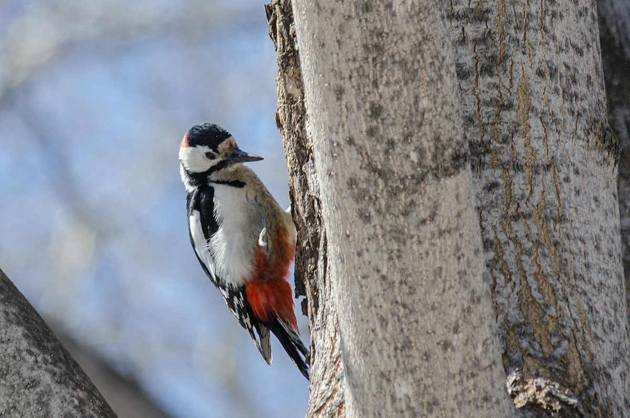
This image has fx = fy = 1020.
I need the length of the woodpecker. In mm, please. -> 215 millimetres
Give me the width of the woodpecker, please. In mm, please. -> 79 millimetres
